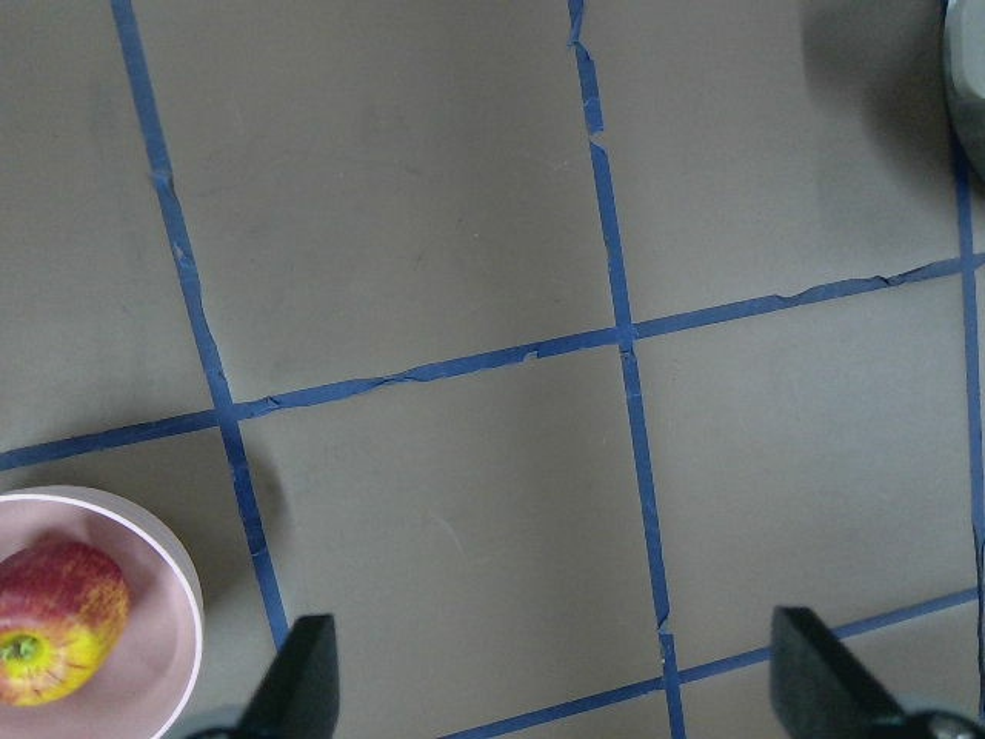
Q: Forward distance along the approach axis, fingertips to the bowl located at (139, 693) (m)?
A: The bowl located at (139, 693) is 0.23 metres ahead.
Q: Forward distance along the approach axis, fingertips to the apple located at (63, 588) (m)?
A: The apple located at (63, 588) is 0.18 metres ahead.
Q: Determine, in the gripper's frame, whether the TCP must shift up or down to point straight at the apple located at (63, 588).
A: It's down.
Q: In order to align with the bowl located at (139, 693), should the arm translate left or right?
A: The answer is left.
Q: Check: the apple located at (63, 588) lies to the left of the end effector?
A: yes
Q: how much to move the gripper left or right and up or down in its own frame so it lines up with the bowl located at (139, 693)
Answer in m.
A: It's 0.21 metres left and 0.15 metres down in the gripper's frame.
